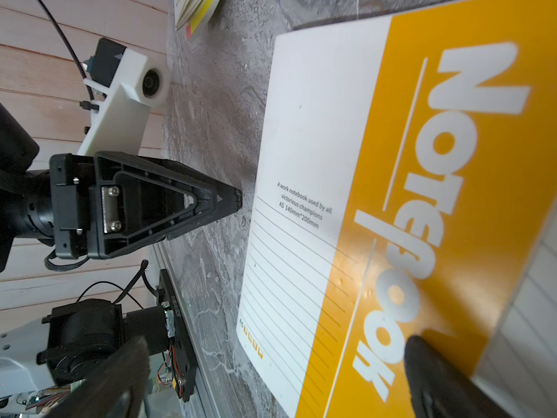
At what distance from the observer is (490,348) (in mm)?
80

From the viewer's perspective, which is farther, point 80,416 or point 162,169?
point 162,169

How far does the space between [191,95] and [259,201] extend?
213 millimetres

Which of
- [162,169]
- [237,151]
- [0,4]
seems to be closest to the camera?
[162,169]

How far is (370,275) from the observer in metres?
0.111

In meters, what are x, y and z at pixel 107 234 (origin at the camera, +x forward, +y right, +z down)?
(0.164, -0.105, 0.014)

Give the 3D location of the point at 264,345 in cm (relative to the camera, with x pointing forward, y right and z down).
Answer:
(19.3, -1.1, 9.1)

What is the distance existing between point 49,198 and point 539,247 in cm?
26.1

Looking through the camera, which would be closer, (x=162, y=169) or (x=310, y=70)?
(x=310, y=70)

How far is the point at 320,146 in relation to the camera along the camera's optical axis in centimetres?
13.3

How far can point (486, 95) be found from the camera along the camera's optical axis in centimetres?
7.6

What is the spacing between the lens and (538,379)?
0.238 feet

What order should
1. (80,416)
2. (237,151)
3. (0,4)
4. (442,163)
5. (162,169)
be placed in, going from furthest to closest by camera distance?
(0,4) → (237,151) → (162,169) → (442,163) → (80,416)

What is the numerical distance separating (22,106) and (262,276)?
549 millimetres

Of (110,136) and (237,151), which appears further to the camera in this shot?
(237,151)

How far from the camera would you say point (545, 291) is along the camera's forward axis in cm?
7.1

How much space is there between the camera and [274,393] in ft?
0.603

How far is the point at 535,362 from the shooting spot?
7.3 centimetres

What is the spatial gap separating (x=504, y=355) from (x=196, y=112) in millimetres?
321

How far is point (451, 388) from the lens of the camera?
74 mm

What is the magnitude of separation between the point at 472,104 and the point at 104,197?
0.604ft

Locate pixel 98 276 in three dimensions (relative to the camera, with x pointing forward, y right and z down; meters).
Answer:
(0.642, -0.430, 0.150)

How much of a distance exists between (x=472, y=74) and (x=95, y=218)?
196mm
